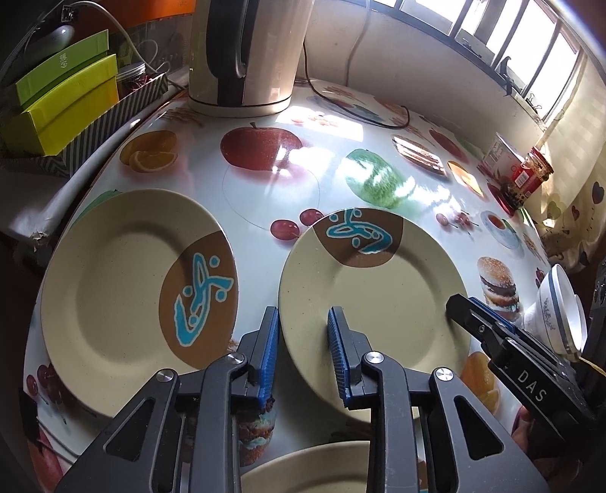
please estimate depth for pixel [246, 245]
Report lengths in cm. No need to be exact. 15
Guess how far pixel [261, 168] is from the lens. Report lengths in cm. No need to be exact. 19
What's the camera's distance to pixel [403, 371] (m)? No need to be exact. 0.07
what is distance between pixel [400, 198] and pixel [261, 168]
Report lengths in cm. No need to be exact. 14
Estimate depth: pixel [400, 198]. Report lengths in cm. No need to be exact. 22
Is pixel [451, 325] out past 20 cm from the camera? no
